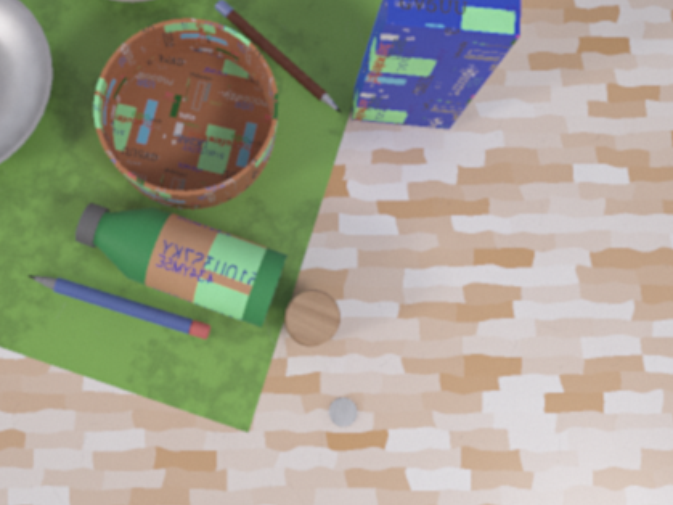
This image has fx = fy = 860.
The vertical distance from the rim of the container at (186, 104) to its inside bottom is 5.6 cm.
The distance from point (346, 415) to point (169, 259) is 16.9 cm.
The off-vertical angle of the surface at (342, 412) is 90 deg.
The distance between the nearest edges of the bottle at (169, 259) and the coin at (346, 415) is 7.4 cm.
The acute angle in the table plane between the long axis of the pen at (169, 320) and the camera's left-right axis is 16 deg.
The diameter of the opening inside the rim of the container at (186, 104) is 12.3 cm.
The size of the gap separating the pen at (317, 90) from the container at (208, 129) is 1.8 cm.
